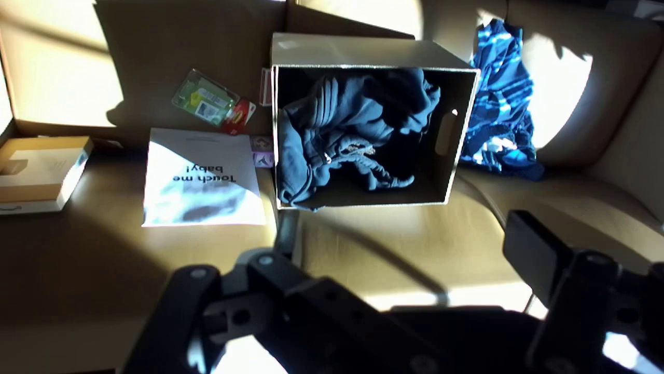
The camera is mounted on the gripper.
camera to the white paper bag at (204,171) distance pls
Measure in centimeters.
85.3 centimeters.
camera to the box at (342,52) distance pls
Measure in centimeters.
74.5 centimeters.
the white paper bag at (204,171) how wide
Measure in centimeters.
Around 22.9 centimeters across.
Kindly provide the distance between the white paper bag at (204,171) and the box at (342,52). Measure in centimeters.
Looks like 39.7 centimeters.
